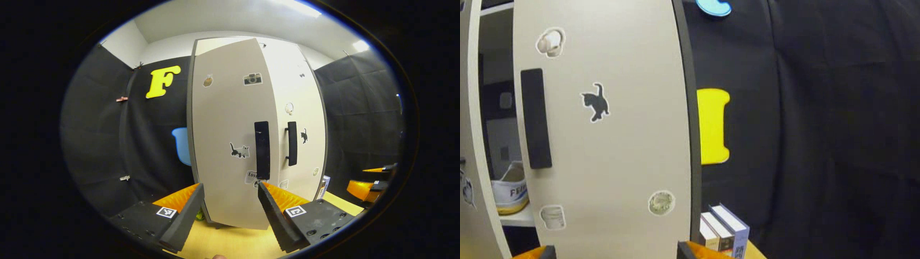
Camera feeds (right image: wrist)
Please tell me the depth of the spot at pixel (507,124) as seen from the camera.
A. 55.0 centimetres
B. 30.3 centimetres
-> A
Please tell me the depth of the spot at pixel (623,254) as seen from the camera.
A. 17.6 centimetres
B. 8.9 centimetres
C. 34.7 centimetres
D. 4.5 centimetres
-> C
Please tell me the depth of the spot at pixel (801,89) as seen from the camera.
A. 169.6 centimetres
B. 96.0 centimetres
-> B
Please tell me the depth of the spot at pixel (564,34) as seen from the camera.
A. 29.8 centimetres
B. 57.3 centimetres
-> A
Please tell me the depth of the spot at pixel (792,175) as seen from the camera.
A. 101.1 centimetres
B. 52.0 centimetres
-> A
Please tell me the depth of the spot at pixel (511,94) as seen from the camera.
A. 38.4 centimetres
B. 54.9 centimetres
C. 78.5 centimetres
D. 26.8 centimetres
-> B
